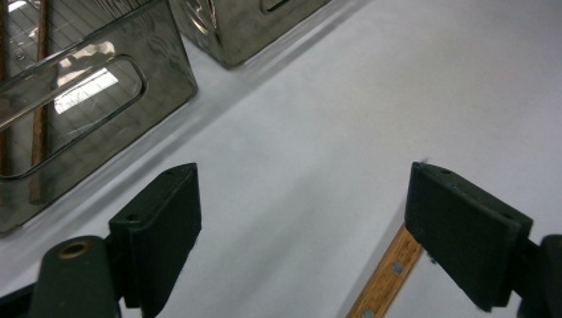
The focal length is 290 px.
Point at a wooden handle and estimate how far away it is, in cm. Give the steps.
Location: (403, 255)
Opposite edges: (375, 271), (401, 287)
Size in the image = sqrt((401 - 375)**2 + (287 - 271)**2) = 31 px
True size ~ 1.5 cm
Distance = focal length * true size / size in the image = 290 * 1.5 / 31 = 14.0 cm
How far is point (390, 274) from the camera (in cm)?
14.6
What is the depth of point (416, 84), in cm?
21.5
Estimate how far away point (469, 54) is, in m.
0.229
